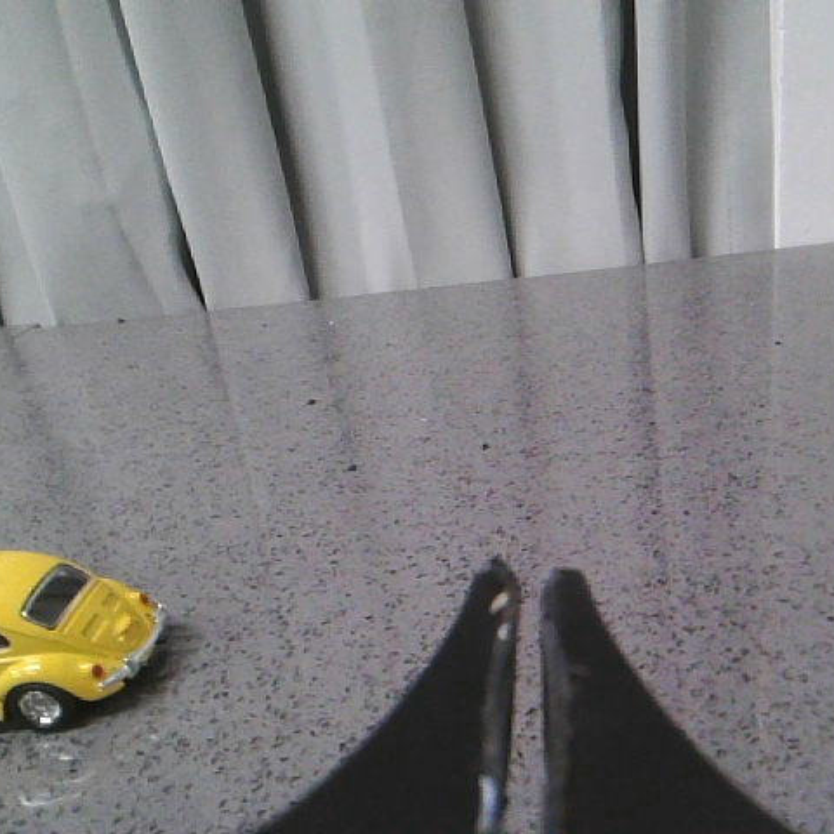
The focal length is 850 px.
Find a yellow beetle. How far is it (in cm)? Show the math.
Location: (56, 633)
Opposite edges: (65, 560), (65, 725)
Size in the image = 725 − 560 = 165 px
Real size ≈ 4.9 cm
Depth = focal length × real size ÷ size in the image = 850 × 4.9 ÷ 165 = 25.2 cm
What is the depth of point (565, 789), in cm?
6.8
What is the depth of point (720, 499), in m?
0.324
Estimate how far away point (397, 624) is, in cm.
27.5
